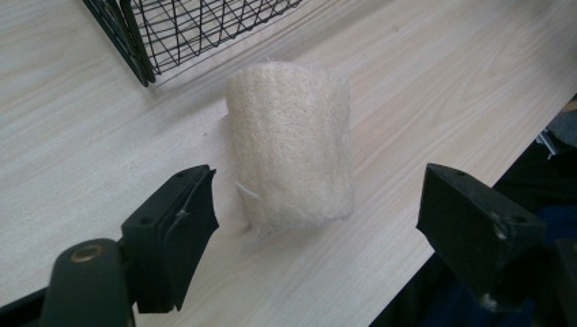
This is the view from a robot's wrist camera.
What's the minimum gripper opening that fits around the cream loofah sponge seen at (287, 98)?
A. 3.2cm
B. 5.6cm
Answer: B.
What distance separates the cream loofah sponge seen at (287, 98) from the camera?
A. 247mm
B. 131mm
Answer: B.
